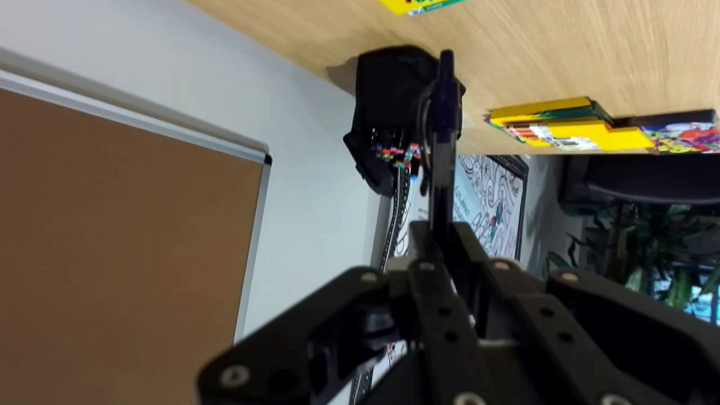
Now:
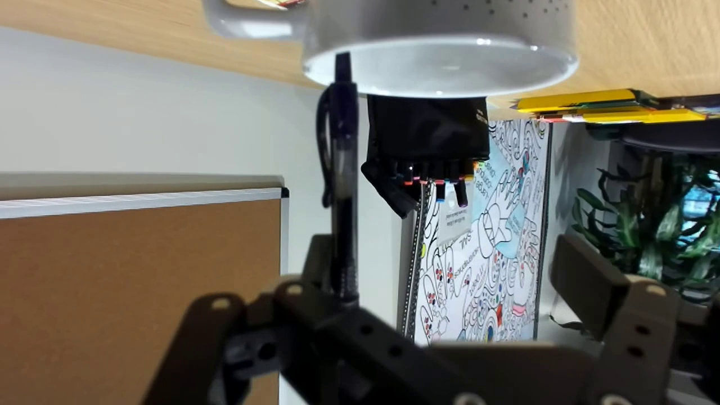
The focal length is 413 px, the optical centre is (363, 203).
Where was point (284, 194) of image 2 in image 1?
[267, 161]
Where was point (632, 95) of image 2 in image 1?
[589, 103]
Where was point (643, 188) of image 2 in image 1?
[610, 257]
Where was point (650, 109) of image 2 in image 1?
[605, 123]
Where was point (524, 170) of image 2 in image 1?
[497, 219]
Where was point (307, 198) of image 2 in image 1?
[288, 173]
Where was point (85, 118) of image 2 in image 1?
[99, 28]
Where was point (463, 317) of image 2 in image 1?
hidden
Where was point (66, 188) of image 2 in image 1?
[67, 84]
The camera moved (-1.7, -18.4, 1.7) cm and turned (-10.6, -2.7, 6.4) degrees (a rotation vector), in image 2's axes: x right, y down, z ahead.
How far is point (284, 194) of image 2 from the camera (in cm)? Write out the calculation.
Match in image 1: (267, 161)
Lens distortion: small
With the camera's turn undone = (267, 161) rotated by (10.6, 2.7, -6.4) degrees = (276, 93)
Parallax in y = 93 − 194 = -101 px
Pixels from centre = 93 − 203 = -110 px
Depth = (focal length × move down − pixels from centre × move ahead) ÷ parallax = (413 × (-18.4) − (-110) × 1.7) ÷ (-101) = (-7599.2 − (-187)) ÷ (-101) = -7412.2 ÷ (-101) = 73.4 cm
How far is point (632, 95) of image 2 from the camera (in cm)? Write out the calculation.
Match in image 1: (589, 103)
Lens distortion: small
With the camera's turn undone = (589, 103) rotated by (10.6, 2.7, -6.4) degrees = (614, -16)
Parallax in y = -16 − 95 = -111 px
Pixels from centre = -16 − 203 = -219 px
Depth = (focal length × move down − pixels from centre × move ahead) ÷ parallax = (413 × (-18.4) − (-219) × 1.7) ÷ (-111) = (-7599.2 − (-372.3)) ÷ (-111) = -7226.9 ÷ (-111) = 65.1 cm
